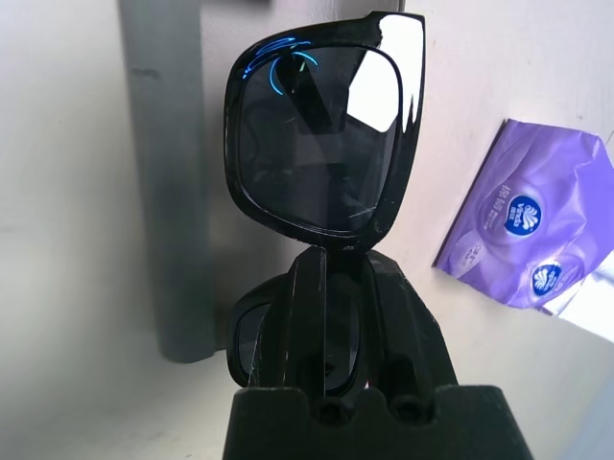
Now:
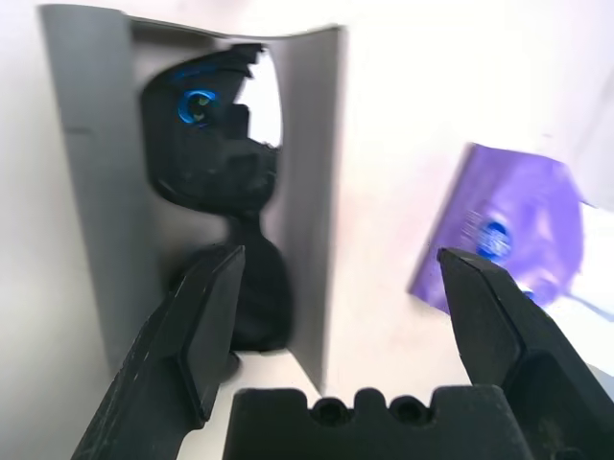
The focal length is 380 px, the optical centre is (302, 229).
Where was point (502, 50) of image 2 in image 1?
[541, 24]
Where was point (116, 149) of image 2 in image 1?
[179, 93]
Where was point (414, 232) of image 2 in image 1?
[444, 206]
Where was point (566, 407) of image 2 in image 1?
on the gripper
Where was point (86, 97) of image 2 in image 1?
[155, 39]
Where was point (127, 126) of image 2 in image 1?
[191, 69]
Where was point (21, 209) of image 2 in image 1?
[83, 151]
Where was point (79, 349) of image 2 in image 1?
[127, 295]
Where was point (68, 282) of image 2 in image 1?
[121, 227]
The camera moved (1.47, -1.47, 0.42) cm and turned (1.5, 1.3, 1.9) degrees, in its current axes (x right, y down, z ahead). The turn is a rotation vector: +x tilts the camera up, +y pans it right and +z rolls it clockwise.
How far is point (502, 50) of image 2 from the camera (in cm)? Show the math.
Match in image 1: (541, 24)
Lens distortion: small
With the camera's turn undone = (541, 24) rotated by (-1.5, -1.3, -1.9) degrees = (519, 32)
Shift in y = 32 - 50 = -18 px
Pixels from centre = 32 - 229 = -197 px
Depth = (focal length · move down - pixels from centre · move ahead) / shift = (380 · (-1.47) - (-197) · 0.42) / (-18) = (-558.6 - (-82.74)) / (-18) = -475.86 / (-18) = 26.4 cm
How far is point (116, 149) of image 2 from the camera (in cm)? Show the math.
Match in image 1: (179, 93)
Lens distortion: small
With the camera's turn undone = (179, 93) rotated by (-1.5, -1.3, -1.9) degrees = (166, 107)
Shift in x = 166 - 116 = 50 px
Pixels from centre = 166 - 302 = -136 px
Depth = (focal length · move right - pixels from centre · move ahead) / shift = (380 · 1.47 - (-136) · 0.42) / 50 = (558.6 - (-57.12)) / 50 = 615.72 / 50 = 12.3 cm
